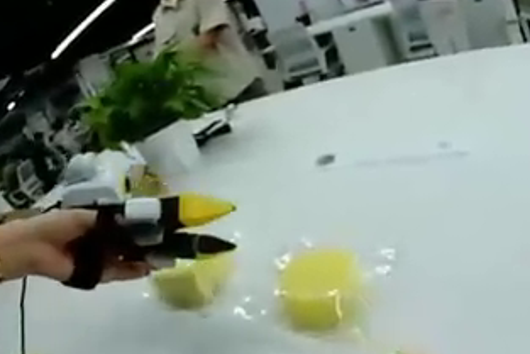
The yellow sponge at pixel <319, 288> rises 40mm from the table.
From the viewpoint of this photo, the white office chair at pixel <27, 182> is 5209mm away.
